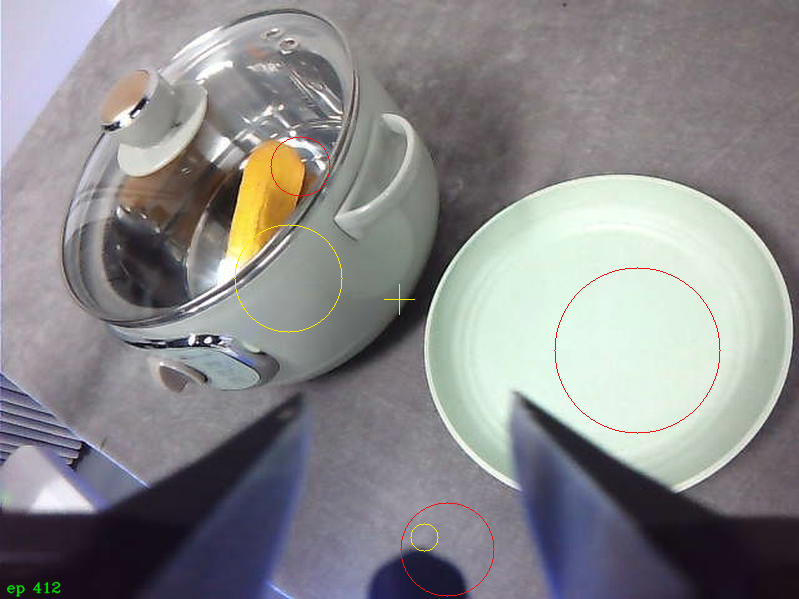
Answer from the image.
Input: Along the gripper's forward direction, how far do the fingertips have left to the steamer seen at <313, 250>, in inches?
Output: 7.4
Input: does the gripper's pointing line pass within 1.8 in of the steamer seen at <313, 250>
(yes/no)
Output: No
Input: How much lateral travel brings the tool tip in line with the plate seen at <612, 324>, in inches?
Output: right: 4.8
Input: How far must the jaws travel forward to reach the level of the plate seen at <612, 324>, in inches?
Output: 7.6
